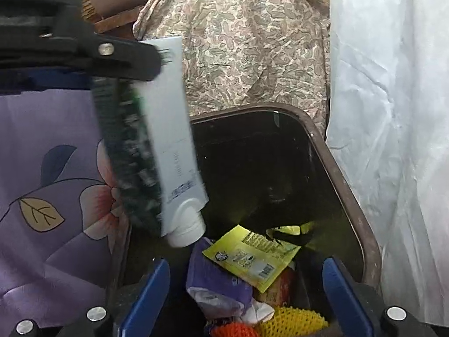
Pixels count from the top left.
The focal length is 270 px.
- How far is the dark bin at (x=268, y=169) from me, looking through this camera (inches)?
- 16 in
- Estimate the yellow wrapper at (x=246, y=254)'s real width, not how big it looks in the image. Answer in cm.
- 11 cm
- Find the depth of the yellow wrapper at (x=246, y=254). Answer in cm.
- 40 cm
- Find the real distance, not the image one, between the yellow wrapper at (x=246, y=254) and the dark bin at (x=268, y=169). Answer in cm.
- 13 cm
